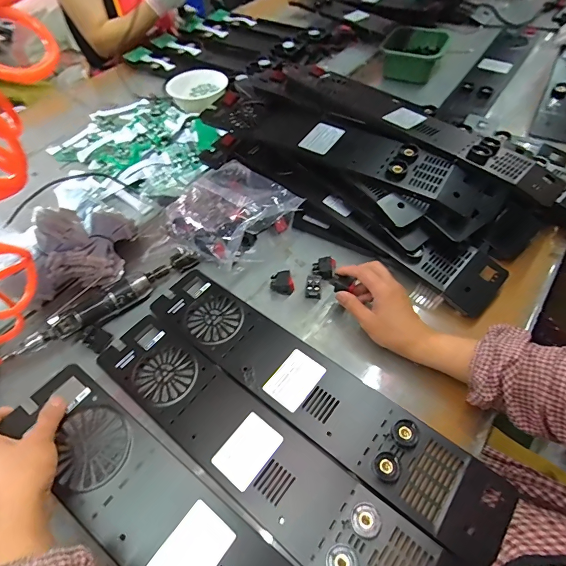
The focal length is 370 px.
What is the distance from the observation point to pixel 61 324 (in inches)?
20.03

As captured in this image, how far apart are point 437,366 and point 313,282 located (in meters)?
0.20

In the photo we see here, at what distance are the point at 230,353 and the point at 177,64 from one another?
3.169 feet

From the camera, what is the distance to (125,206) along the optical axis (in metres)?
0.73

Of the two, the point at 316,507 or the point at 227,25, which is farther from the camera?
the point at 227,25

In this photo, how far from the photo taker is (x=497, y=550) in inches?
14.31

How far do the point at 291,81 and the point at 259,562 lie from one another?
28.38 inches

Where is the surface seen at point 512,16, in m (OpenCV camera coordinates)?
(0.688, -0.799, 1.108)

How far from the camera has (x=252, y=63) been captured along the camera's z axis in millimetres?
992

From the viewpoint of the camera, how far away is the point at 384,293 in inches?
18.72

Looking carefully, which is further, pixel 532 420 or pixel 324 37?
pixel 324 37

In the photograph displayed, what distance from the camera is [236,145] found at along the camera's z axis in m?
0.72

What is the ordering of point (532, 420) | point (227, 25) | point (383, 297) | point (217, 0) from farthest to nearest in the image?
point (217, 0)
point (227, 25)
point (383, 297)
point (532, 420)

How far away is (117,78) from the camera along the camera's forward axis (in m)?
1.05

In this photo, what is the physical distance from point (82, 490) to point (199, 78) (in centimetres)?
90.3

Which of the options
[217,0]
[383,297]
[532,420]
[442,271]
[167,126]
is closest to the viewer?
[532,420]

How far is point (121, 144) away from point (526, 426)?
83.0 cm

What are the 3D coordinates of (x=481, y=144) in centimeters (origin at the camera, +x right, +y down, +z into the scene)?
(30.3, -21.1, 56.5)

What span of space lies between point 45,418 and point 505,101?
1.27 m

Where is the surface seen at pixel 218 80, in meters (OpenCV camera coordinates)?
(-0.160, -0.504, 0.922)

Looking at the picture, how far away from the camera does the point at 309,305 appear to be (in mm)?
555

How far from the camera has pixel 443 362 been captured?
45.2 cm

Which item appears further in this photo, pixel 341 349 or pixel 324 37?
pixel 324 37
